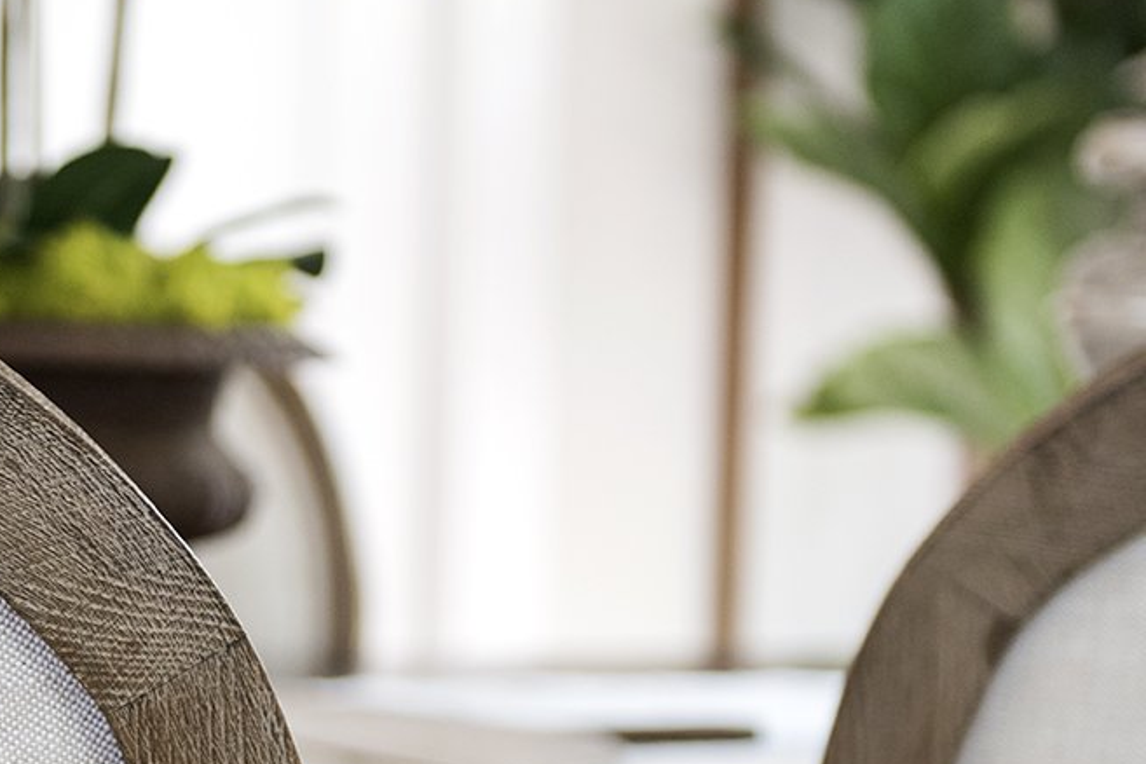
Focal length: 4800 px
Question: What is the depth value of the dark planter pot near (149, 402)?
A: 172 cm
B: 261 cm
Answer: B

